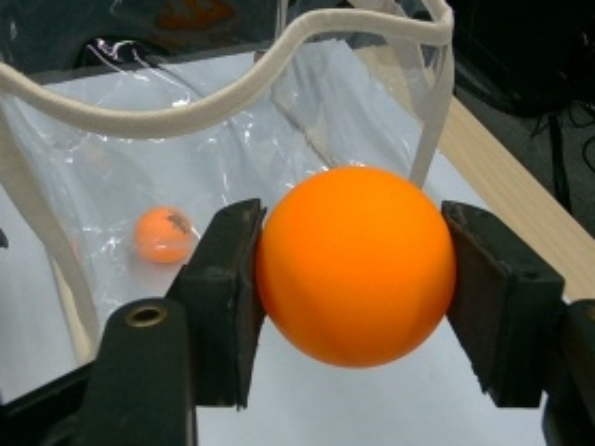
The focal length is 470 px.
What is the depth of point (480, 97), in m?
1.60
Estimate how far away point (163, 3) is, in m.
0.38
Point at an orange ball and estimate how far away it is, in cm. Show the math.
Position in the image: (165, 237)
Opposite edges: (135, 234), (190, 234)
Span in pixels = 190 - 135 = 55 px
True span ≈ 3.7 cm
Distance from the camera = focal length · true span / span in pixels = 470 · 3.7 / 55 = 31.6 cm
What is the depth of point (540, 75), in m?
1.51
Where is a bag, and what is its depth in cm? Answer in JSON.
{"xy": [171, 80], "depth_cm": 45.1}
